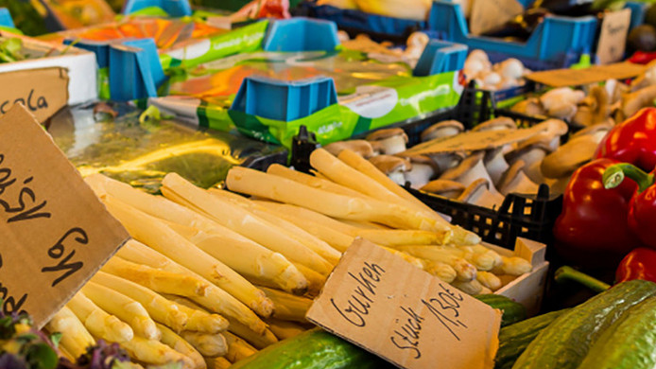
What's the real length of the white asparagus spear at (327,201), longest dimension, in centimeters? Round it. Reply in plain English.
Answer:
Judging from the image, the white asparagus spear at (327,201) is about 23 cm long.
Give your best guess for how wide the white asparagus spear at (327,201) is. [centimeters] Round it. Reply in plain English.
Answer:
The span of the white asparagus spear at (327,201) from edge to edge is 2 cm.
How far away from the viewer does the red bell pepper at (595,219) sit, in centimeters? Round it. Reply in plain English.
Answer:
Measured from the camera, the red bell pepper at (595,219) is 107 cm away.
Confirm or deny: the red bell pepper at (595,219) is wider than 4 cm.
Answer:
yes
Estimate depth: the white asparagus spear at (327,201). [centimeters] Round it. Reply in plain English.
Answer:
Relative to the camera, the white asparagus spear at (327,201) sits at a depth of 104 cm.
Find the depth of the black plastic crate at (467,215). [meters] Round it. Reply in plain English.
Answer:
The black plastic crate at (467,215) lies at roughly 1.11 m from the camera.
